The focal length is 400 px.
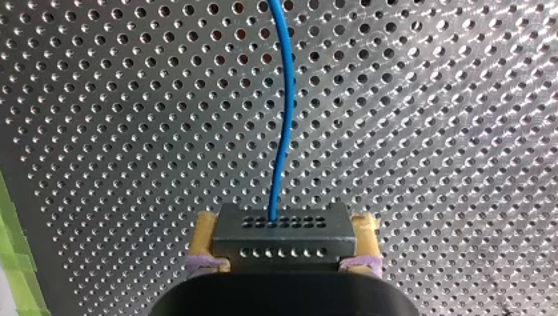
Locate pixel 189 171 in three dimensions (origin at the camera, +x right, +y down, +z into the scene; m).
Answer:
(-0.088, 0.013, 0.394)

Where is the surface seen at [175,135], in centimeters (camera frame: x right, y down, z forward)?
(-9.8, -2.1, 38.1)

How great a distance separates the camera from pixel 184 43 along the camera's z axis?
33.9 centimetres

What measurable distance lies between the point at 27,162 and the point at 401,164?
368 mm

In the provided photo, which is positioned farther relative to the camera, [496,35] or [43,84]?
[43,84]

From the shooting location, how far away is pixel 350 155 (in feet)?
1.226

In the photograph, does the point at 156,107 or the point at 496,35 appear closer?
the point at 496,35

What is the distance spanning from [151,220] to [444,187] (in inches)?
11.74

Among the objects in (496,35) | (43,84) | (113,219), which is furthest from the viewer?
(113,219)

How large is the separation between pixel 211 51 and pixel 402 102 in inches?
6.65

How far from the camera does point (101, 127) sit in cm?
38.4

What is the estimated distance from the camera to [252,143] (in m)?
0.380

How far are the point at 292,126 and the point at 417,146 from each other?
0.115 m

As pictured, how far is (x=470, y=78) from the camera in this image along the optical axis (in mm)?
334

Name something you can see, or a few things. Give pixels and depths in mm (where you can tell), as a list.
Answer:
- perforated table (428,132): 357 mm
- grey connector (282,224)
- blue cable (289,104)

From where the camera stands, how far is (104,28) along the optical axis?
1.114ft

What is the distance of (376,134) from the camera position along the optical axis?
362mm

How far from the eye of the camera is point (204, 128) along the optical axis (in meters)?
0.374
